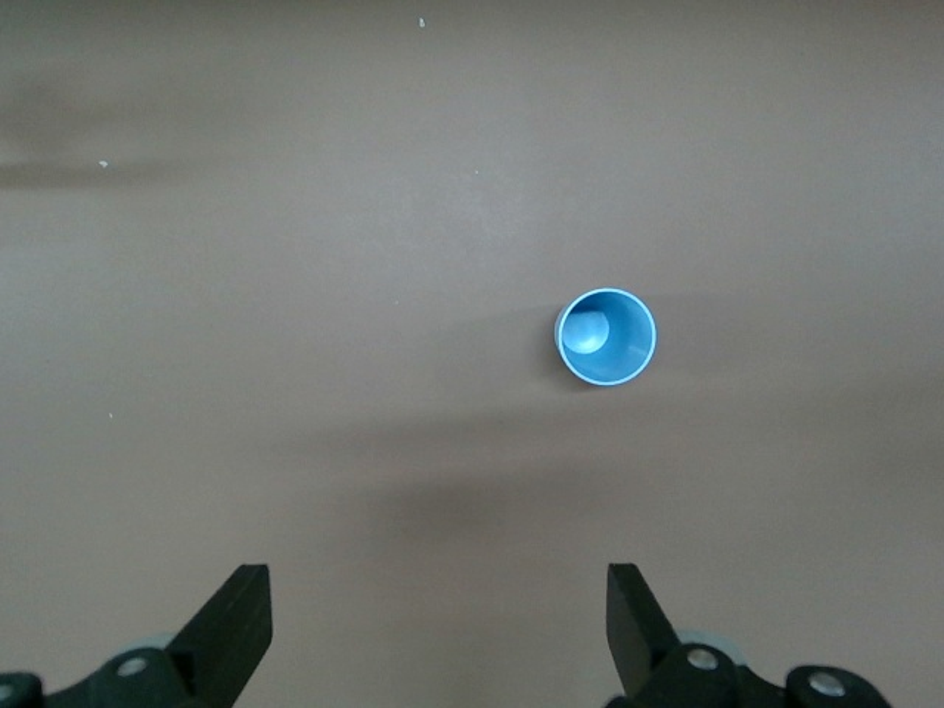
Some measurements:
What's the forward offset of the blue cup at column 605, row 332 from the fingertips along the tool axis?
15.8 in
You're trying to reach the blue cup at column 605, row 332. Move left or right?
right
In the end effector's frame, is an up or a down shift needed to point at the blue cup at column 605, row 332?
up
